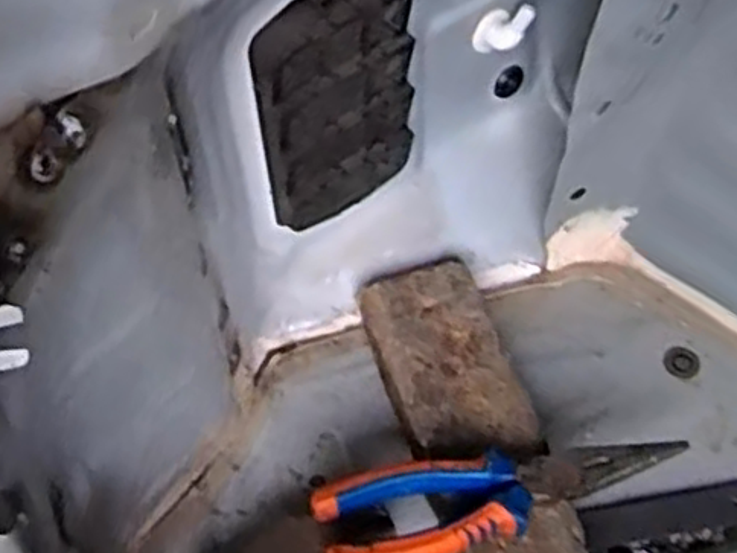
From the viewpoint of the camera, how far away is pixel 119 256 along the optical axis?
1.223 feet

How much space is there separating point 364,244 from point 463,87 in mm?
123

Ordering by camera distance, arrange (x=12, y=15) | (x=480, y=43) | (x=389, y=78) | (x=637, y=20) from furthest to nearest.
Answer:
(x=480, y=43) → (x=389, y=78) → (x=637, y=20) → (x=12, y=15)

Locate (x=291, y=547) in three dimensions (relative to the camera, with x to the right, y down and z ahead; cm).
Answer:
(-4.1, 14.3, 49.9)

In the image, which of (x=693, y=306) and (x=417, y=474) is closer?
(x=417, y=474)

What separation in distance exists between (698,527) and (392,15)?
0.335 metres

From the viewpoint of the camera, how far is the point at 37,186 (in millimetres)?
297

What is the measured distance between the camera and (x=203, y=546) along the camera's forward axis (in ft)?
1.784

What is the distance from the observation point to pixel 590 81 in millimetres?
502

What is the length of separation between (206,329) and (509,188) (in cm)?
26.8

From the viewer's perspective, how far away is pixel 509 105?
670 millimetres

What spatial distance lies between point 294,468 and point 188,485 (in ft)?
0.210

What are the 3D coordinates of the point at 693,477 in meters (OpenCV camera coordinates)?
(0.191, 0.118, 0.560)

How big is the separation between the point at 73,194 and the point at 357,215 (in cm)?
32.6

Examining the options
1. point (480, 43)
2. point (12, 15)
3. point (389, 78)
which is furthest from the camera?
point (480, 43)

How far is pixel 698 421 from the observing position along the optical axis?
580mm

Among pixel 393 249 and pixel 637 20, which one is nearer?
pixel 637 20

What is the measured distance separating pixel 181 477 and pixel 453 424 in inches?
6.30

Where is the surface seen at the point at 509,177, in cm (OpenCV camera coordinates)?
(9.9, -6.9, 67.0)

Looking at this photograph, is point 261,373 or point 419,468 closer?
point 419,468

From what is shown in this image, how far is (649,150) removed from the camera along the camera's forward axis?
1.894 feet

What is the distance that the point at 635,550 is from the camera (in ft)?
1.765

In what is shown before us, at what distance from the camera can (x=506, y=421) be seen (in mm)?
543
